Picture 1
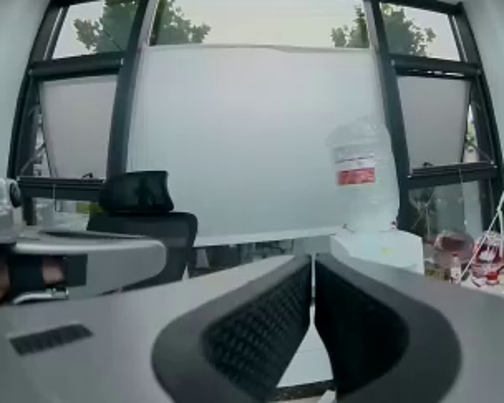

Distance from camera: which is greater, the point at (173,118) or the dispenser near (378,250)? The point at (173,118)
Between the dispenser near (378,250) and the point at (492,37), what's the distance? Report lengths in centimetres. 192 cm
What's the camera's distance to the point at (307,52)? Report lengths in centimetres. 142 cm
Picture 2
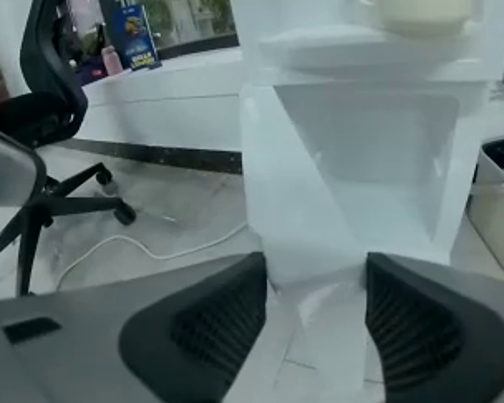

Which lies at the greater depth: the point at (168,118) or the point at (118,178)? The point at (118,178)
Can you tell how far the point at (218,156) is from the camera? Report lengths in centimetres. 89 cm
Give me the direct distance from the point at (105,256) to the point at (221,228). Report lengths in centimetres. 39 cm
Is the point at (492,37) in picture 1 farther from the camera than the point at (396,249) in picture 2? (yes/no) Yes
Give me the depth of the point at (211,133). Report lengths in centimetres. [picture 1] 149 cm
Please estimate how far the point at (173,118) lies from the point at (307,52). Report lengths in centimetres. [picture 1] 98 cm
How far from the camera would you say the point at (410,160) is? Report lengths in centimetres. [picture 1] 147 cm
